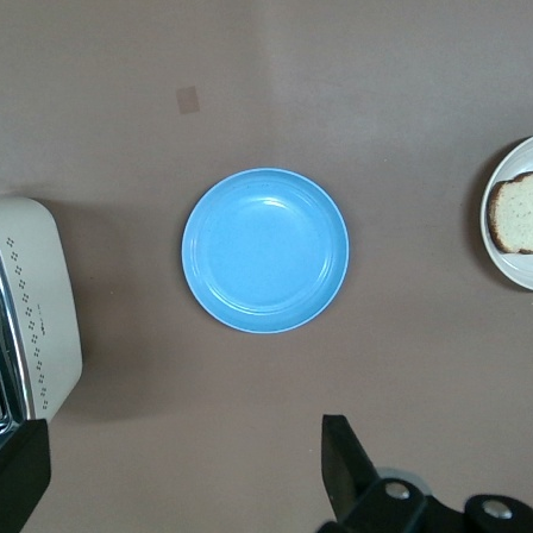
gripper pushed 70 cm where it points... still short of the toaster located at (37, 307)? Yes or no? No.
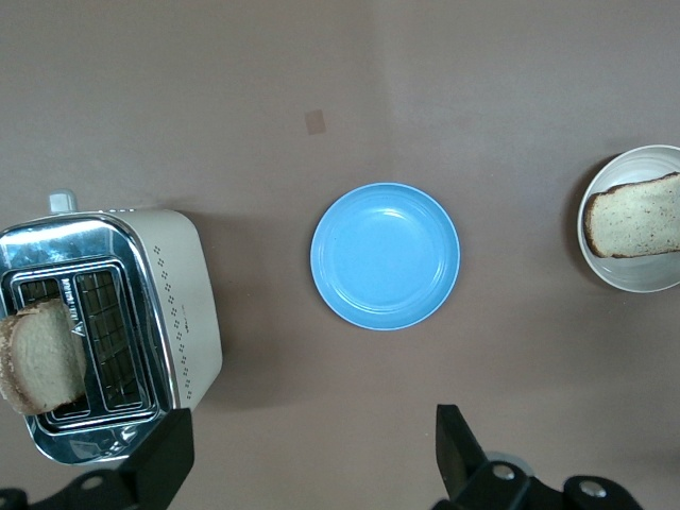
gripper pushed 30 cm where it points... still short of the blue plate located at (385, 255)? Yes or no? Yes.
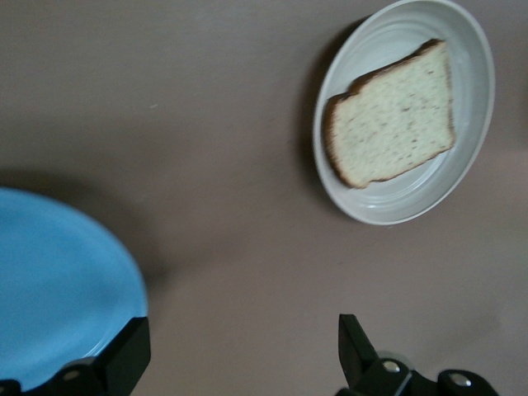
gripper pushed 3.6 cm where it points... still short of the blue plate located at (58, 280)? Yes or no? Yes.
